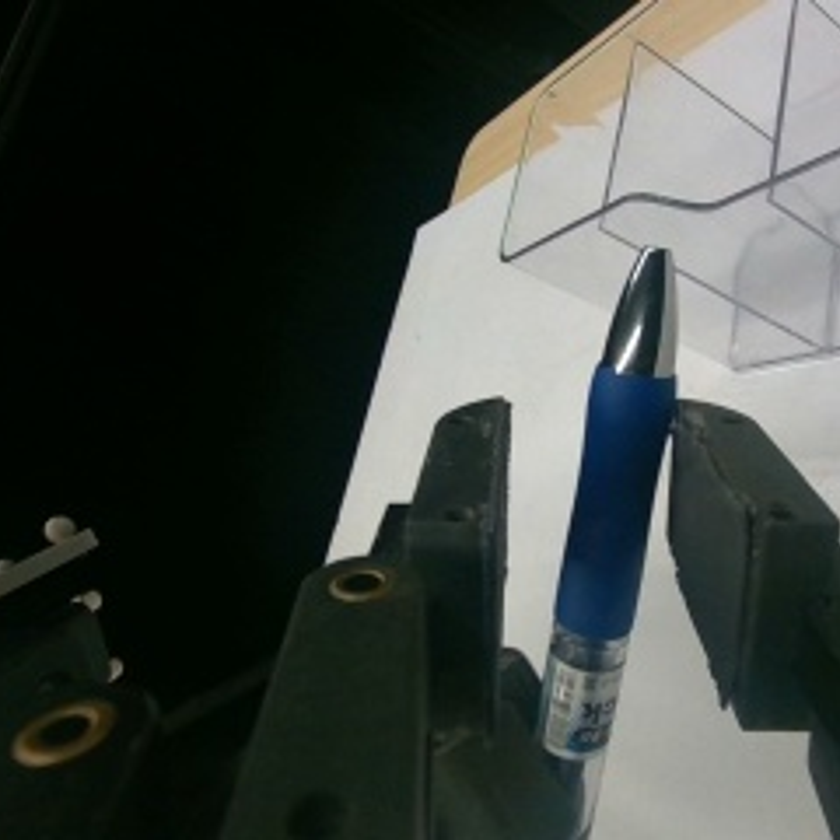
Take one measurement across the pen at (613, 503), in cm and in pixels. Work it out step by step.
Actual size ≈ 8.1 cm
Edge pixels: (568, 786), (655, 251)
Apparent size = sqrt((655 - 568)^2 + (786 - 251)^2) = 542 px
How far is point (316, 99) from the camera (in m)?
1.164
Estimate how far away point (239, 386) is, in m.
1.120
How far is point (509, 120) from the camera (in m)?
0.577
